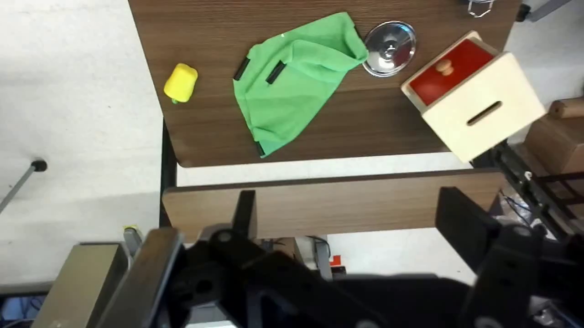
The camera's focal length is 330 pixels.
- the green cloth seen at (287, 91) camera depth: 59.5 centimeters
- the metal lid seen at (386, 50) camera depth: 55.4 centimeters
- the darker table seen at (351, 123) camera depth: 64.8 centimeters
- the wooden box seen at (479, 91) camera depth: 48.9 centimeters
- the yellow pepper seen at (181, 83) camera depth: 53.9 centimeters
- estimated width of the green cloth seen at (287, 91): 15.3 centimeters
